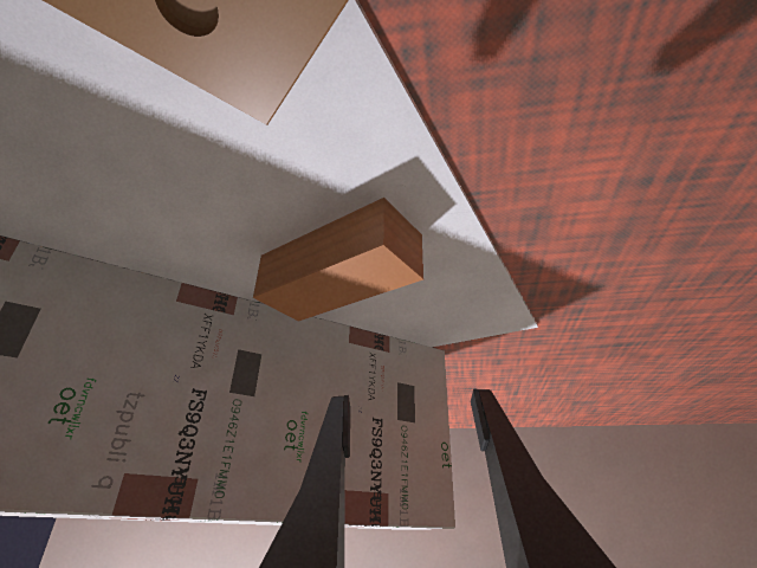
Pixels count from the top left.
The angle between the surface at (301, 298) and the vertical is 90°.
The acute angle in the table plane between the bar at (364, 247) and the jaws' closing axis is 35°.
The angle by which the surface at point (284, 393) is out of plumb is 0°.
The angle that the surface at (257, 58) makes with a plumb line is 90°.
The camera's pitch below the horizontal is 31°.
